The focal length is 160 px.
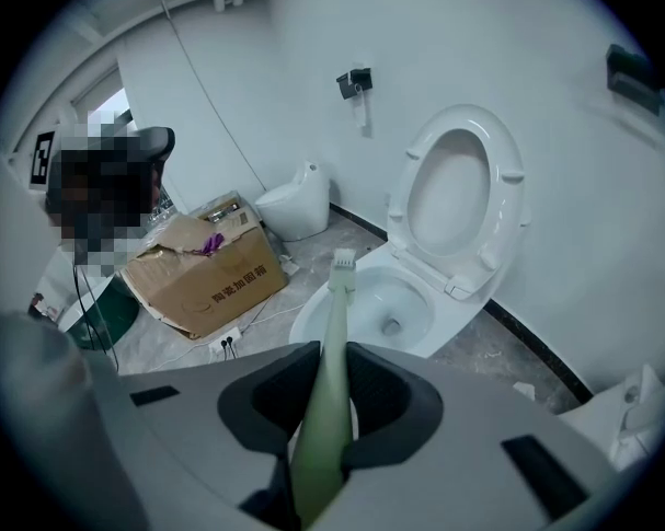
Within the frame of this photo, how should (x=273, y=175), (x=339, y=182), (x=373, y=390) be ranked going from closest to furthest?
1. (x=373, y=390)
2. (x=339, y=182)
3. (x=273, y=175)

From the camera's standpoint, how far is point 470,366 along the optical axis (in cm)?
52.7

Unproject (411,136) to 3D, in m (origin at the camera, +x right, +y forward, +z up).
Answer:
(0.373, 0.618, 0.614)

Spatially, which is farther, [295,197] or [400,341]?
[295,197]

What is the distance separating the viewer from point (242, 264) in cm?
85.4

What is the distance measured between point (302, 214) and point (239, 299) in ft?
2.690

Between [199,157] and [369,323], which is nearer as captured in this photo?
[369,323]

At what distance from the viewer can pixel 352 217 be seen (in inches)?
60.24

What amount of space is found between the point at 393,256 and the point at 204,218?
1370mm

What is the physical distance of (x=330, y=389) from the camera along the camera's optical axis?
3.32 inches

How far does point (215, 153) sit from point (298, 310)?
1.700 metres

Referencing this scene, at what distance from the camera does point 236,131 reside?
123.1cm

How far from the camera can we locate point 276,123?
1347mm

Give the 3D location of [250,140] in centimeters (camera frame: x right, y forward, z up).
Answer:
(-84.0, 134.1, 126.5)

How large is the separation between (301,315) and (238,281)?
628mm

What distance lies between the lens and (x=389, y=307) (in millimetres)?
624

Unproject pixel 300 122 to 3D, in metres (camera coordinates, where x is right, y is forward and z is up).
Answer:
(-0.339, 1.390, 1.501)

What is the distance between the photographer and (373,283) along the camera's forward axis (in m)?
0.598

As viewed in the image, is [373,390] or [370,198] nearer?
[373,390]

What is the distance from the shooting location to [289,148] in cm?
155.5

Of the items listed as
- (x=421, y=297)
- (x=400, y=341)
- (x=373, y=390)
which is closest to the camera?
(x=373, y=390)

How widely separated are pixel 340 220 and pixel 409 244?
122.9 centimetres

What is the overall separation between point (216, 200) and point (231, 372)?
175.5 cm
